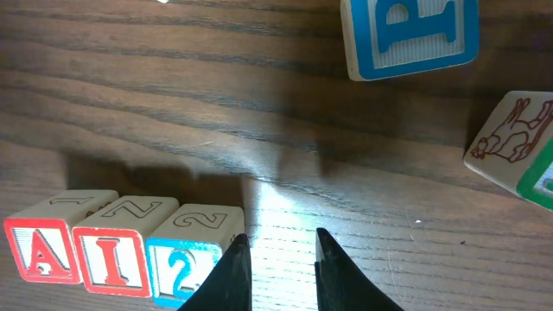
For the TCP to aim directly at the block at (39, 225), the required in-plane correction is 9 cm left and 0 cm up.
The horizontal and vertical correction to target the cube at (188, 242) is 3 cm left and 0 cm up.
